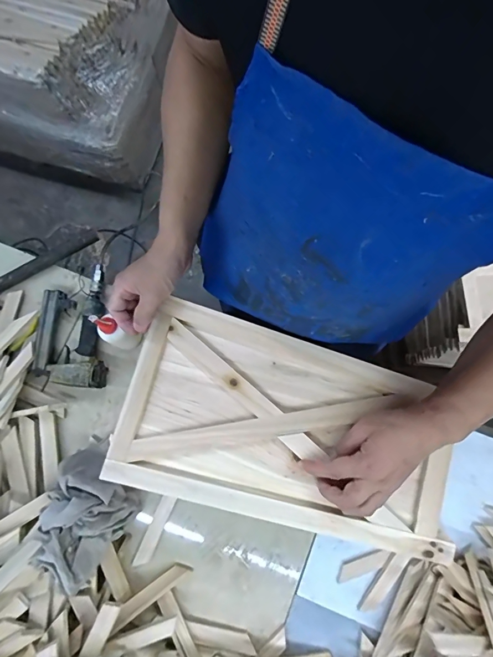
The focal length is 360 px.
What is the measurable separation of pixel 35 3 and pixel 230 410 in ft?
4.682

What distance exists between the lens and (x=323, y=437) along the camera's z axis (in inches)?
19.00

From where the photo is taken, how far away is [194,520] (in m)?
0.670

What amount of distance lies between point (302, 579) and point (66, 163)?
1.525 metres

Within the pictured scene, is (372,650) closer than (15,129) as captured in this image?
Yes

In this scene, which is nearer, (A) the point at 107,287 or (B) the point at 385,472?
(B) the point at 385,472

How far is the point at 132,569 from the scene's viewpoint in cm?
64.9

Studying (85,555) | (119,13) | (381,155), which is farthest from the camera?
(119,13)

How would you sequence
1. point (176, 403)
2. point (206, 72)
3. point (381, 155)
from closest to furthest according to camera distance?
point (381, 155) < point (206, 72) < point (176, 403)

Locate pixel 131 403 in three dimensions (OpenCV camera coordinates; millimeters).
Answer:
(-155, 100, 479)

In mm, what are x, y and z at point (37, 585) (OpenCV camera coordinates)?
(-314, 388, 539)

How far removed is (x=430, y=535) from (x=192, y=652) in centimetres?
45.9

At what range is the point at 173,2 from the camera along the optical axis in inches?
13.42

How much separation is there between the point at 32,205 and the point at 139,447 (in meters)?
1.460

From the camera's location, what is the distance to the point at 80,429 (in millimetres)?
696

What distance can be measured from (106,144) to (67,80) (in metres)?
0.190

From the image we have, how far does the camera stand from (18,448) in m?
0.665

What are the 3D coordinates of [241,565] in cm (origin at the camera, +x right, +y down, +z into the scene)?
(-0.9, 43.8, 65.9)

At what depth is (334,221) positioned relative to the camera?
0.977ft

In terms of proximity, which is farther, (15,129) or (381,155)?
(15,129)

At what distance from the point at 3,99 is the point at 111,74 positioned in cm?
33.4

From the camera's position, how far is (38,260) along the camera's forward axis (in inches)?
28.48

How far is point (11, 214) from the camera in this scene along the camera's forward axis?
1.507 meters
